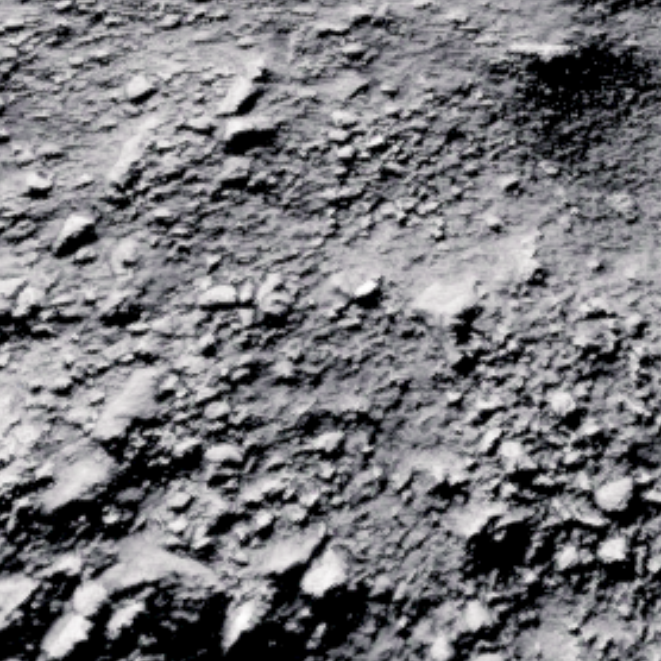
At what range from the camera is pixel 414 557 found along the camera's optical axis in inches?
37.7

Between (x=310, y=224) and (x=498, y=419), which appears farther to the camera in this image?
(x=310, y=224)

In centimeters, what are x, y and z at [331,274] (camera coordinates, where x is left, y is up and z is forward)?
(0, 9, 113)

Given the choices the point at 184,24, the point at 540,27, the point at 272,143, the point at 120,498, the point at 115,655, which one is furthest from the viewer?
the point at 540,27

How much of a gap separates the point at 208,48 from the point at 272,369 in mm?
670

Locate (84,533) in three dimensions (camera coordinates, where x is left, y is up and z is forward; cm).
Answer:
(27, -21, 94)

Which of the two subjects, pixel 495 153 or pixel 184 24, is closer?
pixel 495 153

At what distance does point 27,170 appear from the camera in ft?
3.90

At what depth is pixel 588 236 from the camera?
1.22 meters

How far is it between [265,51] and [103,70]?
0.29 m

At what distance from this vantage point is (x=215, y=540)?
94 centimetres

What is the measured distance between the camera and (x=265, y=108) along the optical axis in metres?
1.30

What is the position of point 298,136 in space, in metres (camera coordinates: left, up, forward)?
(0.06, 0.33, 1.27)

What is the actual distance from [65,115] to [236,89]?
29 cm

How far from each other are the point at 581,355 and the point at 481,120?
479mm

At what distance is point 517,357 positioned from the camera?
3.60 ft

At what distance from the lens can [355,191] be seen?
1219mm

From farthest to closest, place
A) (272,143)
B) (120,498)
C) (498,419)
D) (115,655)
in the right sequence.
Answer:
(272,143)
(498,419)
(120,498)
(115,655)

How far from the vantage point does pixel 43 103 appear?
4.14 feet

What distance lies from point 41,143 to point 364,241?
0.54 meters

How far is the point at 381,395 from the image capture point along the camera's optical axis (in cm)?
105

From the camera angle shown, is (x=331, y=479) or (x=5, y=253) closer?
(x=331, y=479)

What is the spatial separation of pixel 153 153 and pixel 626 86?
0.93 m
